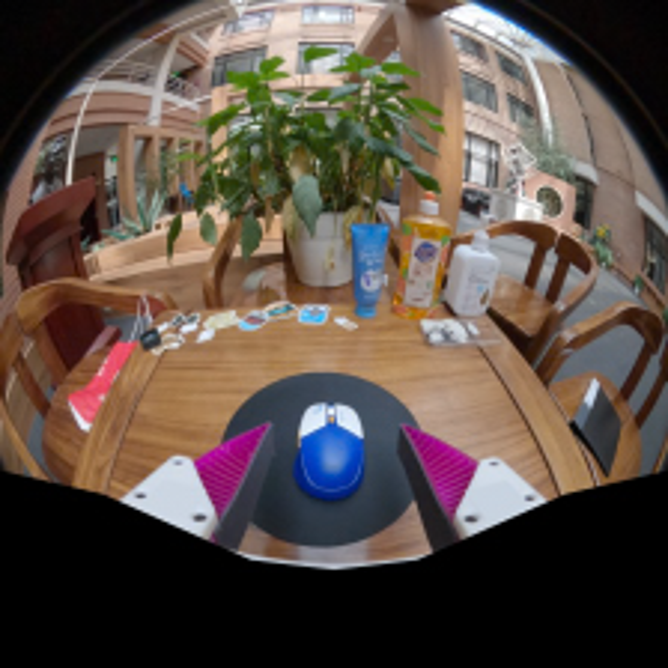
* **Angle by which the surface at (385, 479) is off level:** 1°
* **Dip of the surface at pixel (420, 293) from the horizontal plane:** 90°
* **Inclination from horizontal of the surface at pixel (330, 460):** 14°
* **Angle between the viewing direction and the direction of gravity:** 54°
